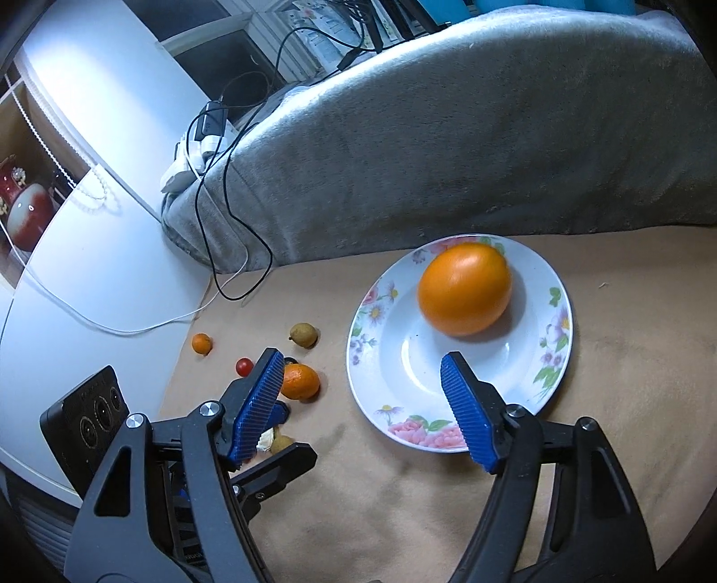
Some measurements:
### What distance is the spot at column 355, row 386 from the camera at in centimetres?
20.6 cm

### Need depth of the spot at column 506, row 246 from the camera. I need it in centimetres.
20.3 cm

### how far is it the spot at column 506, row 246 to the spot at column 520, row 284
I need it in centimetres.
3.4 cm

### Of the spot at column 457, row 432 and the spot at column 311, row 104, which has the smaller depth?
The spot at column 457, row 432

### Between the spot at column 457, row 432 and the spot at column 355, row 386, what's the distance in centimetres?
8.8 cm

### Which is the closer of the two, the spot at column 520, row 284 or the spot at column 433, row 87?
The spot at column 433, row 87

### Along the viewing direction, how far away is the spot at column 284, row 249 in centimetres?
39.0 cm

